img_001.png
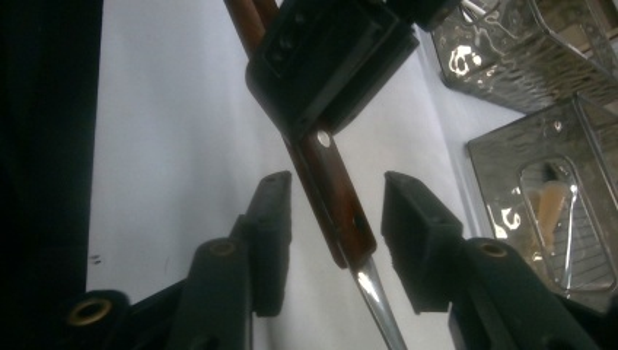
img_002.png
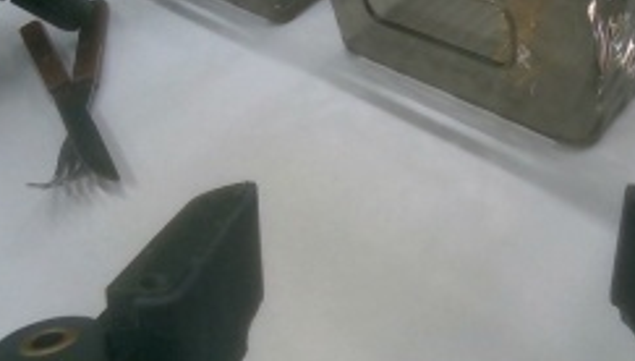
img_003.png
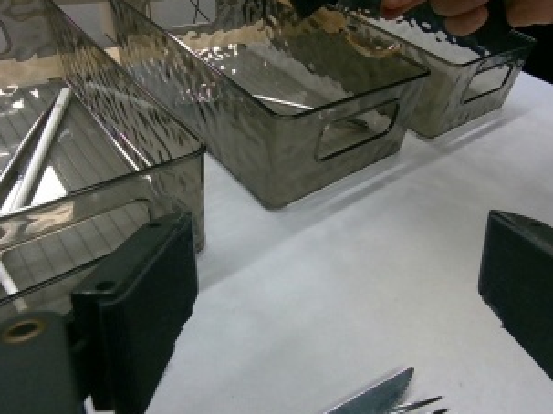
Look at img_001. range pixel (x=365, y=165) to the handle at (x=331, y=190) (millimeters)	94
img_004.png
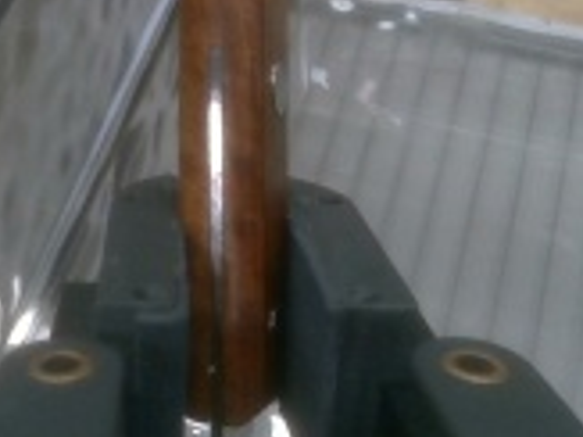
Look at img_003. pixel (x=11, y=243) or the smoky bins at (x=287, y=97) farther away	smoky bins at (x=287, y=97)
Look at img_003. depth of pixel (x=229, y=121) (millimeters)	277
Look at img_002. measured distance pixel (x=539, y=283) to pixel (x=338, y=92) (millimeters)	146
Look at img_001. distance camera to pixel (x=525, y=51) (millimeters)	231
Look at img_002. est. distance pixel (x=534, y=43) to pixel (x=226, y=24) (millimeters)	220
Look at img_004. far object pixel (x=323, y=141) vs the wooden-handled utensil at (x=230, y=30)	pixel (x=323, y=141)
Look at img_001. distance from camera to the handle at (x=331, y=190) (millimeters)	91
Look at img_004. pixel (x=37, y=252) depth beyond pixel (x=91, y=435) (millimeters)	138
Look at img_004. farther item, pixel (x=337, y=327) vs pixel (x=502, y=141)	pixel (x=502, y=141)
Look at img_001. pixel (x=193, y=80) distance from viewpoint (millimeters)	137
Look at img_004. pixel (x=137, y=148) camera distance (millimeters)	221
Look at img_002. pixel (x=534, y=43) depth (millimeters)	204
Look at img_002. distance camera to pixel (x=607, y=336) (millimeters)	175
